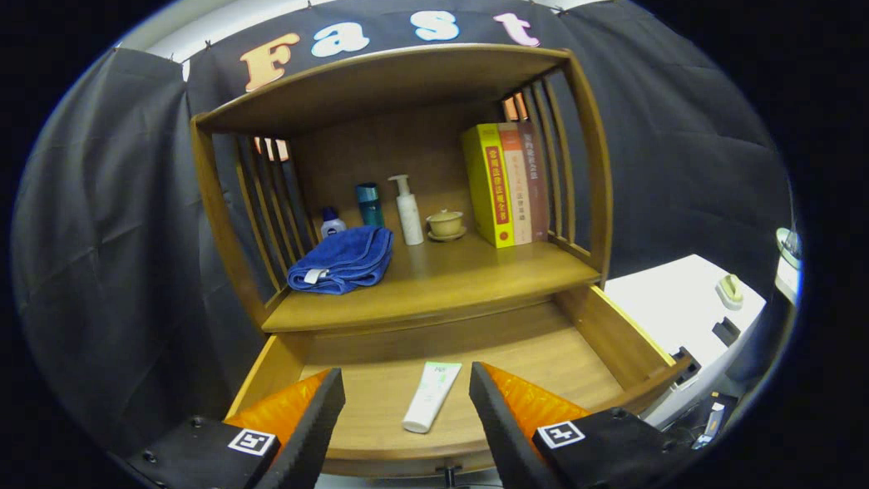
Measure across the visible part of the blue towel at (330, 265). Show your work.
Physical size ≈ 20.7 cm
Edge pixels: (288, 278), (391, 247)
Apparent size = √((391 − 288)² + (278 − 247)²) = 108 px
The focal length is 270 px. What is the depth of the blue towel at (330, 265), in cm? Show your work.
Distance = focal length × physical size / apparent size = 270 × 20.7 / 108 = 51.8 cm
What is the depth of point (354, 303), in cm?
42.9
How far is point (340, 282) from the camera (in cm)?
45.8
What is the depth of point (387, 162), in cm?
63.9
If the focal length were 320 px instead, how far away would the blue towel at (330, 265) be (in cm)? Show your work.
Distance = focal length × physical size / apparent size = 320 × 20.7 / 108 = 61.3 cm
